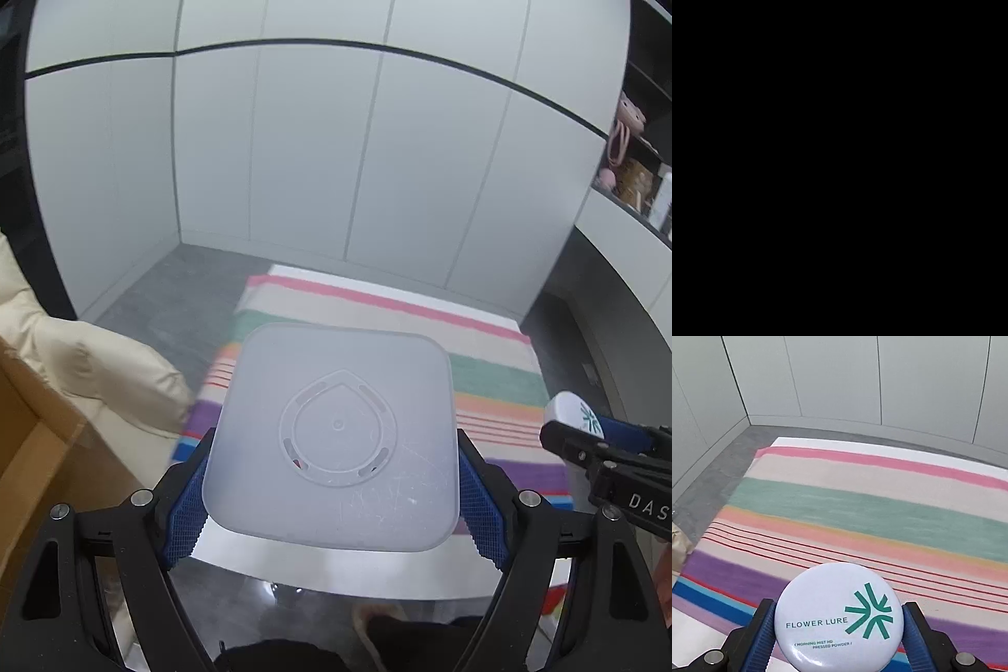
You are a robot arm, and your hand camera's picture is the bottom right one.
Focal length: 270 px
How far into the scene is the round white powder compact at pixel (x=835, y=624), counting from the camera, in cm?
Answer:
9.6 centimetres
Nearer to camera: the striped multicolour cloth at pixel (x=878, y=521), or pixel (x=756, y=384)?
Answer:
the striped multicolour cloth at pixel (x=878, y=521)
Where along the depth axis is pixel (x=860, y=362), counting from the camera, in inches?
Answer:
43.8 inches
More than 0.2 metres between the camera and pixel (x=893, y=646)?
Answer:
no
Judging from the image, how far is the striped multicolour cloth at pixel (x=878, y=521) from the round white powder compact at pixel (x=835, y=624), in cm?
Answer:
34.1 centimetres
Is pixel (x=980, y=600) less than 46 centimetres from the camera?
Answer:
yes
